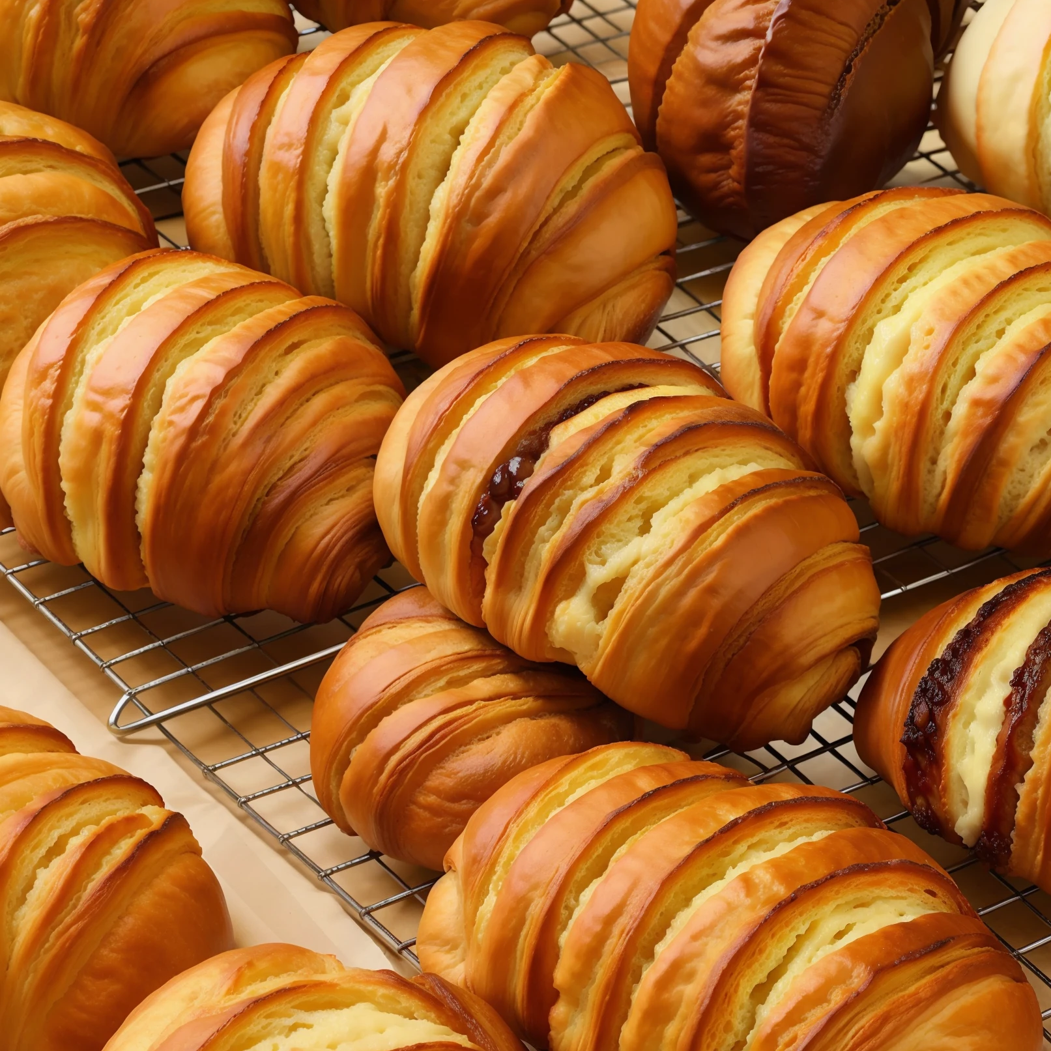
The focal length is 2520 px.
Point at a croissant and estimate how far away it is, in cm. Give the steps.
Position in the image: (631, 532)
Opposite edges: (403, 408), (864, 664)
Span in the image = sqrt((864 - 403)**2 + (664 - 408)**2) = 527 px
Physical span ~ 12.0 cm
Distance = focal length * physical span / span in the image = 2520 * 12.0 / 527 = 57.4 cm
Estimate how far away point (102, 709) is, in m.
0.62
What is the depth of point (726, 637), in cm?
56.5
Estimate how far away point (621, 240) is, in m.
0.67
